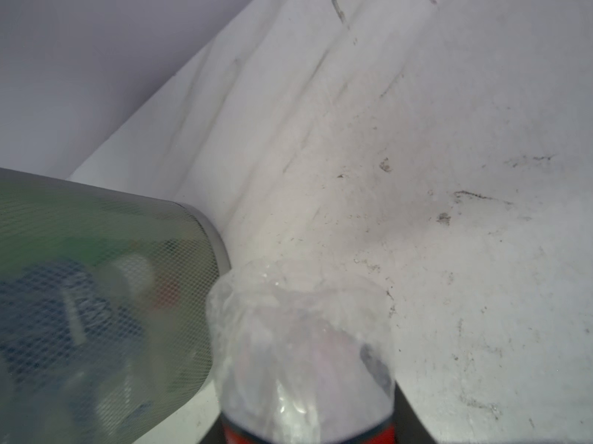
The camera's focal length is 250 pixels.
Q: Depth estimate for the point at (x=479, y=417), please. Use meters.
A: approx. 0.153 meters
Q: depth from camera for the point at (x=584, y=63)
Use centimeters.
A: approx. 13.3 centimeters
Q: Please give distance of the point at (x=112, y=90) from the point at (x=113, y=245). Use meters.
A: approx. 0.299 meters
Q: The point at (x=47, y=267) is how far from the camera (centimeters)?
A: approx. 15.1 centimeters
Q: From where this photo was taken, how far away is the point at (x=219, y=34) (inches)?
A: approx. 11.8 inches
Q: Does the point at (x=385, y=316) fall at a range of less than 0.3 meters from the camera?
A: yes
